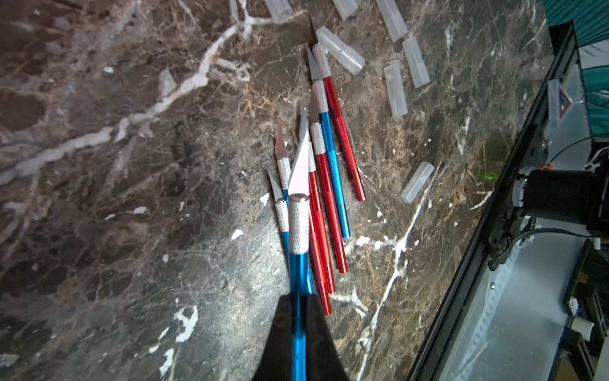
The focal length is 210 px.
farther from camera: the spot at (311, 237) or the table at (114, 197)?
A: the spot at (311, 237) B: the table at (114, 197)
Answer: A: the spot at (311, 237)
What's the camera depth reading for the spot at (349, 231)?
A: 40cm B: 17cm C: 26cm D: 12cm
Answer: B: 17cm
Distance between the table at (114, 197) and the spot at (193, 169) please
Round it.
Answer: 4cm
